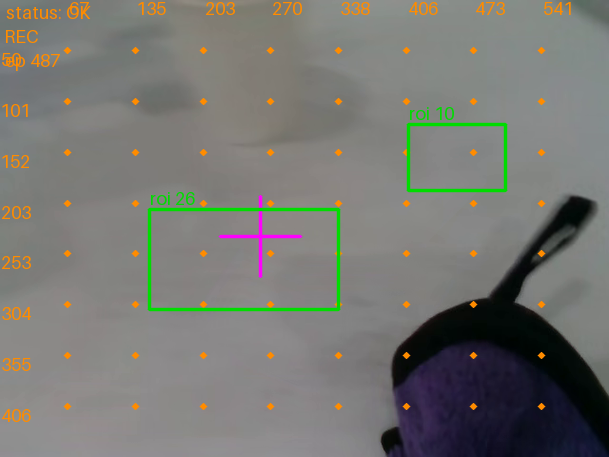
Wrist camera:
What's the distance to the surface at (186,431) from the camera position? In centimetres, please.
23.8 centimeters
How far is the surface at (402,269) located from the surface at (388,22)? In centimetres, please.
22.1 centimeters
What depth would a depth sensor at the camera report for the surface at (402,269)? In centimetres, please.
27.8 centimeters
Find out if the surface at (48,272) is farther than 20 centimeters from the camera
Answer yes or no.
yes
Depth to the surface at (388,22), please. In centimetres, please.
41.9 centimeters
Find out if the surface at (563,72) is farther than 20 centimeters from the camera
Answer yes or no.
yes
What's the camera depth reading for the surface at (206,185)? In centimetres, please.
32.1 centimeters
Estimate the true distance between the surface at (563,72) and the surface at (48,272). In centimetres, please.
32.7 centimeters
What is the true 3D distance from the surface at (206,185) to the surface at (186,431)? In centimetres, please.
13.6 centimeters
